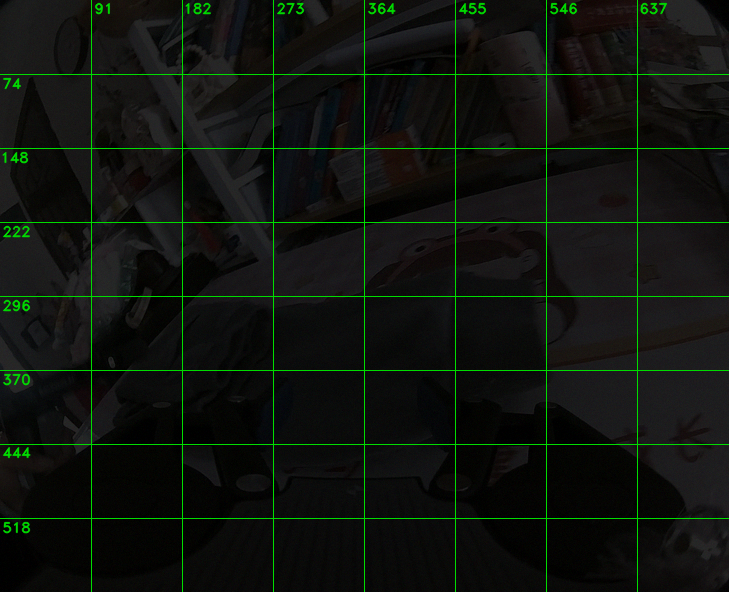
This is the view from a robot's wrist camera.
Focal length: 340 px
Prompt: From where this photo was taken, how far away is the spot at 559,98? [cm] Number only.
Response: 35.2

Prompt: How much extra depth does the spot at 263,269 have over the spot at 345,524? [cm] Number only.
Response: 59.0

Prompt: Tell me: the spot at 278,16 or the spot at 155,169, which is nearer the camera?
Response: spot at 278,16

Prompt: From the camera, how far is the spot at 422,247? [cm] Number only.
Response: 39.5

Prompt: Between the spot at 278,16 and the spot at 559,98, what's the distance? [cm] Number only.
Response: 49.7

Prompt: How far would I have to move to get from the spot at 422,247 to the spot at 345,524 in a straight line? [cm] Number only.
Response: 37.2

